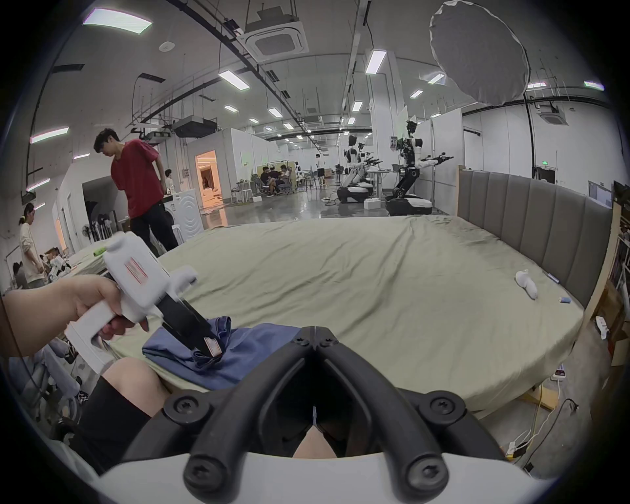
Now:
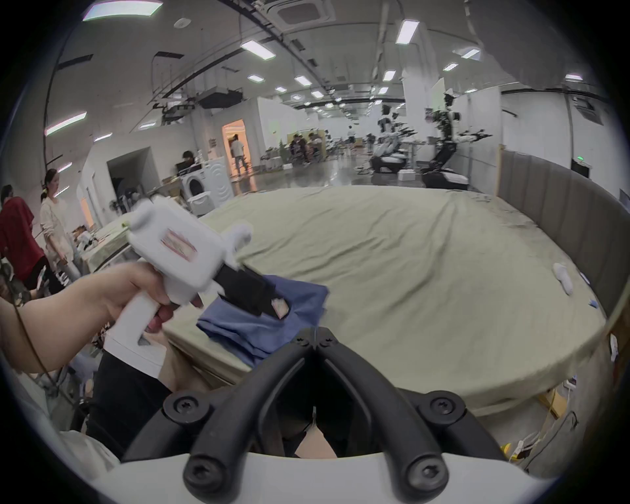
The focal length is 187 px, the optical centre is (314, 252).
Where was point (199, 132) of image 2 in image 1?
[173, 161]
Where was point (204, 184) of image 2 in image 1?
[174, 216]
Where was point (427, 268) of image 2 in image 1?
[376, 297]
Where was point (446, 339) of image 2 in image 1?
[393, 364]
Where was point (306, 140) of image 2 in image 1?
[279, 172]
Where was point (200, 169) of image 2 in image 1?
[171, 201]
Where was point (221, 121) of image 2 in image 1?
[195, 151]
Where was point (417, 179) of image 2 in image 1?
[382, 207]
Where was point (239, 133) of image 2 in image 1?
[211, 164]
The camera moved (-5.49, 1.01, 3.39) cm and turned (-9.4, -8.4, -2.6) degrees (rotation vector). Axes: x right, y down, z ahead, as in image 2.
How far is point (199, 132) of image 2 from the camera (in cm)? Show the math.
In image 1: (173, 161)
Lens distortion: too large to triangulate
Estimated depth ~ 562.2 cm
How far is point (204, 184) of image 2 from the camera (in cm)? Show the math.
In image 1: (174, 216)
Lens distortion: too large to triangulate
Estimated depth ~ 236.0 cm
